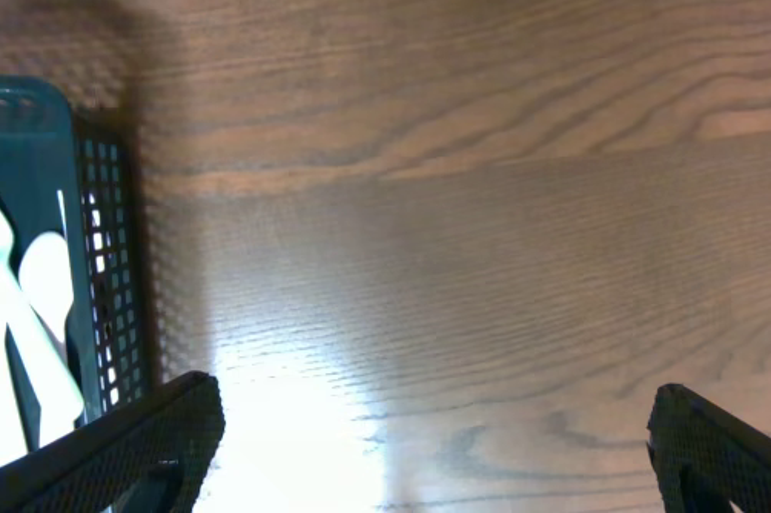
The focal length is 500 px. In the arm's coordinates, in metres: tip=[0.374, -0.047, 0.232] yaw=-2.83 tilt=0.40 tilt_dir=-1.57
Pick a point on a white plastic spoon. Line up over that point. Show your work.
White plastic spoon: at (45, 266)
Where the gripper would land: (387, 268)
Error right in the image: about -0.210 m
Error up in the image: about 0.005 m
Image right, in the arm's axes = (cos(yaw), sin(yaw)) = (cos(-2.83), sin(-2.83)) = (-0.952, -0.307)
Image up, in the arm's axes = (-sin(yaw), cos(yaw)) = (0.307, -0.952)
Move = error right * image right + error up * image up = -0.210 * (-0.952, -0.307) + 0.005 * (0.307, -0.952) = (0.201, 0.060) m
New position = tip + move = (0.374, -0.047) + (0.201, 0.060) = (0.575, 0.013) m
Length of the move = sqrt(0.201^2 + 0.060^2) = 0.210 m
Lined up to begin with (within 0.02 m)? 0.210 >= 0.02, so no
